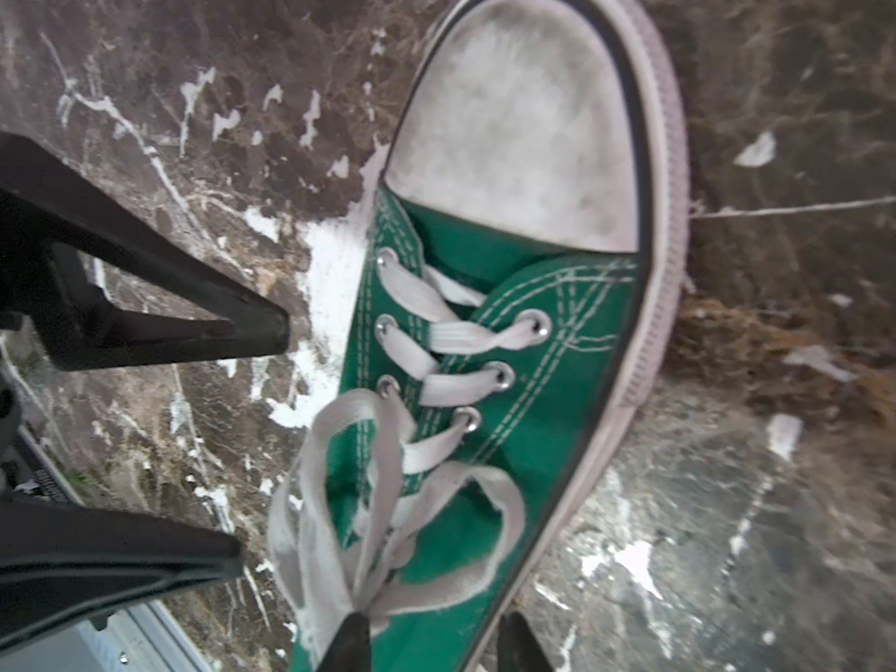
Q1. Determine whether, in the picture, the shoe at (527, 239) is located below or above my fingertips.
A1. above

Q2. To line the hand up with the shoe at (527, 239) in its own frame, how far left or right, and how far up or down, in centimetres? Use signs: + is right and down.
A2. 2.5, -6.1

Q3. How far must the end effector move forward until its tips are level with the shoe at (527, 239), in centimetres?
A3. 5.5

